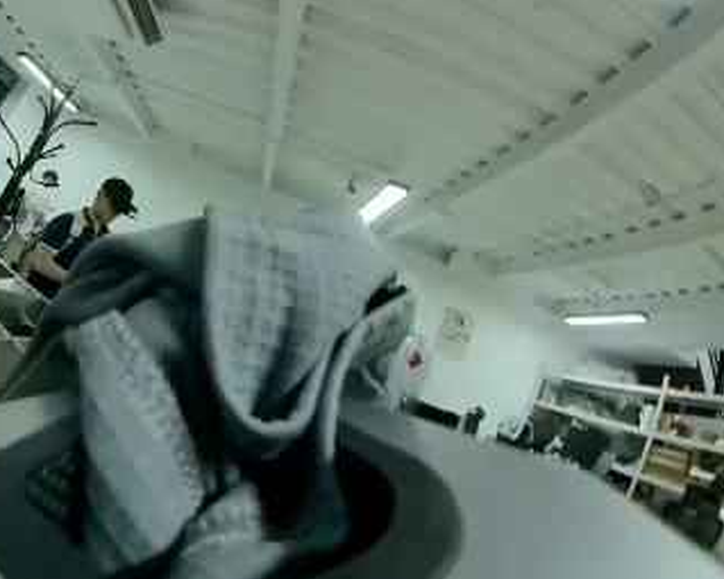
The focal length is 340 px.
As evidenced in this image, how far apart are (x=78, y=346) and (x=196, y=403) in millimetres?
30

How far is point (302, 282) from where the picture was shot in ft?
0.280

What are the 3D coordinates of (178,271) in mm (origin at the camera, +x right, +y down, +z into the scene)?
(-43, -3, 75)

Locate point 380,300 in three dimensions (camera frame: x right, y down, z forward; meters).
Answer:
(0.005, 0.003, 0.103)

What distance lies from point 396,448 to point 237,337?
0.138 ft

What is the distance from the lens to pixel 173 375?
0.070 meters

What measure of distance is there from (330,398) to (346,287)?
0.027 m

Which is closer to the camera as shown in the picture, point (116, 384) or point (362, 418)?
point (116, 384)

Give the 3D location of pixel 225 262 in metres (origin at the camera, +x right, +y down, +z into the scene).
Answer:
(-0.031, -0.006, 0.076)

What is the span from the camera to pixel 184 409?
7.1cm

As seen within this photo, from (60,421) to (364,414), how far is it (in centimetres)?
7.0

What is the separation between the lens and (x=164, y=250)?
7.6cm

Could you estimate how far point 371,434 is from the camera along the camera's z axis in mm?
83

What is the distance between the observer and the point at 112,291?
7.2cm

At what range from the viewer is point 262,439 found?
0.240 ft

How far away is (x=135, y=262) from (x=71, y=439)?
4.6 centimetres

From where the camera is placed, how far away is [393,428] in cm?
8.6

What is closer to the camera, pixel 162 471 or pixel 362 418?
pixel 162 471

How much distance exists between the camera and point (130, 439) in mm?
60

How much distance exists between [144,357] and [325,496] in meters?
0.052
